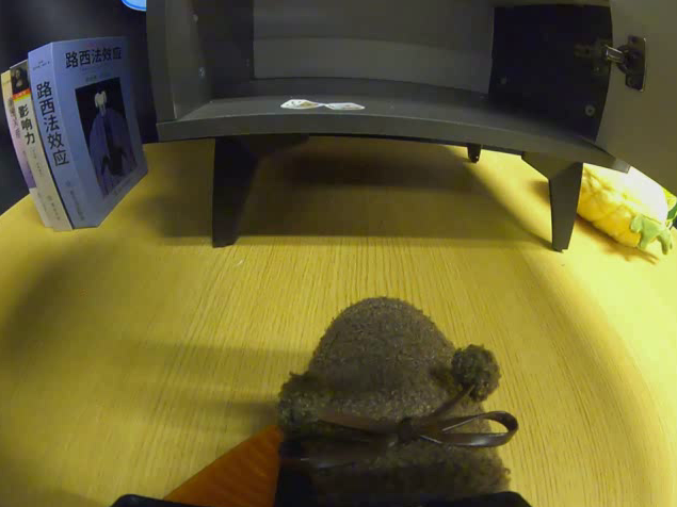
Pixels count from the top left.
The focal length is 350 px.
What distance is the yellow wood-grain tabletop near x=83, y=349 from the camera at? 7.1 centimeters
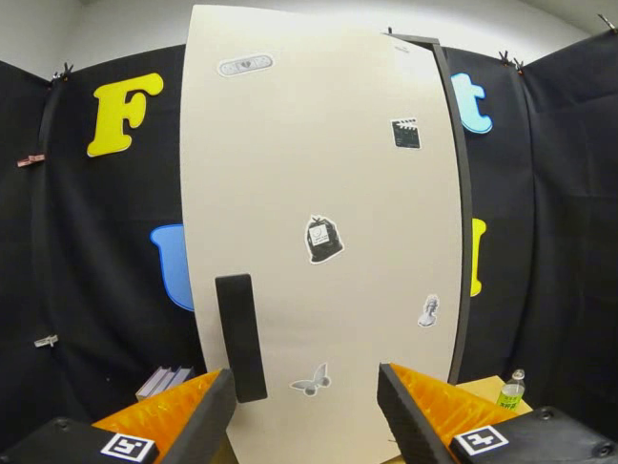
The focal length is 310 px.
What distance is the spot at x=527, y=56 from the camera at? 95.2 centimeters
